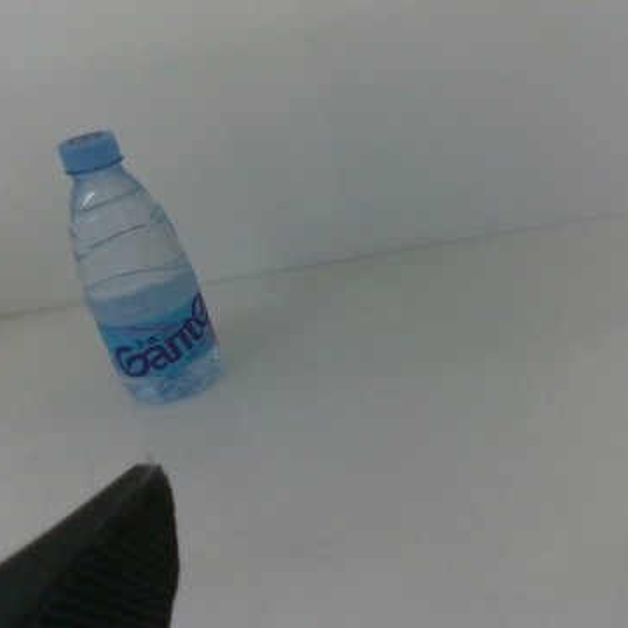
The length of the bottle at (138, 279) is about 16.8 centimeters.
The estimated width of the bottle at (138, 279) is 6.3 centimeters.
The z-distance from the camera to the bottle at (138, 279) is 46.6 centimeters.
